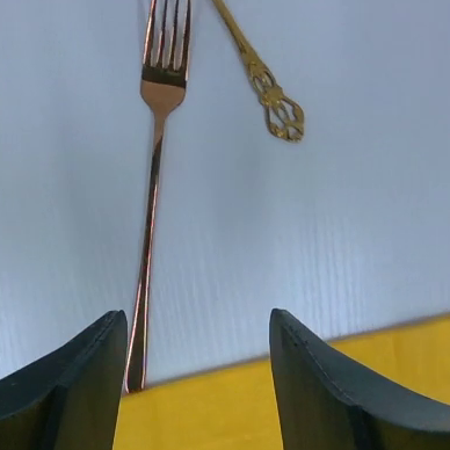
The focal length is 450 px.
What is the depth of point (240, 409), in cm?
26.0
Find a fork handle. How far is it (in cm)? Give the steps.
Position in the image: (139, 327)
Edge pixels: (134, 392), (155, 115)
Size in pixels = sqrt((155 - 134)**2 + (392 - 115)**2) = 278 px
True size ~ 15.1 cm
Depth = focal length * true size / size in pixels = 450 * 15.1 / 278 = 24.4 cm
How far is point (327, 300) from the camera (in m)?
0.26
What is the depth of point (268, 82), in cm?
23.9
